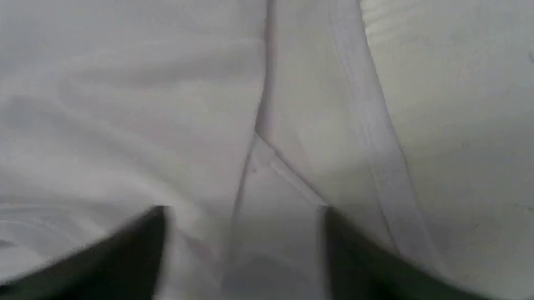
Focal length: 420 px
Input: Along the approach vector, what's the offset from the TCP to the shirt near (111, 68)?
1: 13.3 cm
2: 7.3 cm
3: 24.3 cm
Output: 2
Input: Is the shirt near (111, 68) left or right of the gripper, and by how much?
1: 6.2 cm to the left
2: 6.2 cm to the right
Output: 1
